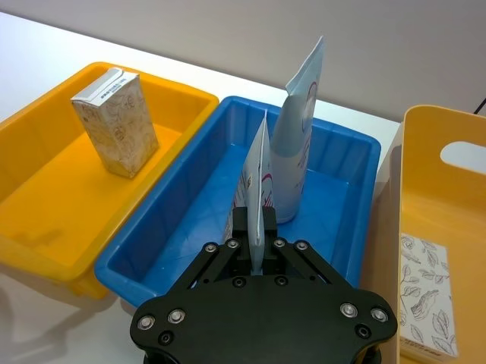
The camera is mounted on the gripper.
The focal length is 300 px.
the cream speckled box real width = 0.065 m.
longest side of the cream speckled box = 0.106 m.
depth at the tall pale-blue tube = 0.217 m.
